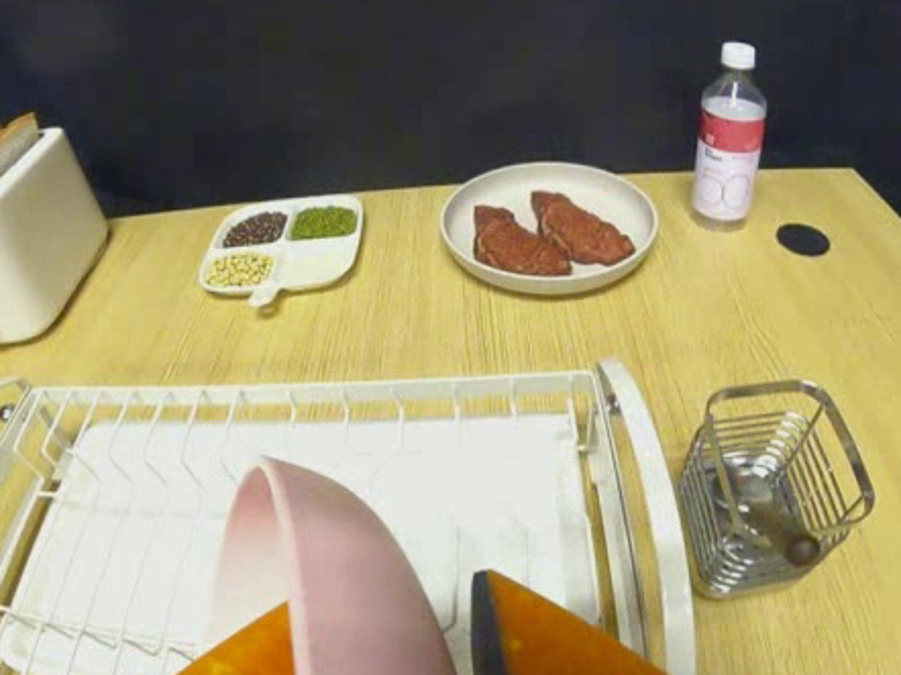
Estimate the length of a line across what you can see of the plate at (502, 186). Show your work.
Real size ≈ 19.3 cm
Edges: (441, 228), (657, 228)
Size in pixels = 657 − 441 = 216 px
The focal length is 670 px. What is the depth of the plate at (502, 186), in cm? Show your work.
Distance = focal length × real size / size in pixels = 670 × 19.3 / 216 = 59.9 cm
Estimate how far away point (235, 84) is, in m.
0.698
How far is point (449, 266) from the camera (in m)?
0.572
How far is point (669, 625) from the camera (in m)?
0.182
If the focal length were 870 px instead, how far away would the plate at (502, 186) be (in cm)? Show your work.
Distance = focal length × real size / size in pixels = 870 × 19.3 / 216 = 77.7 cm
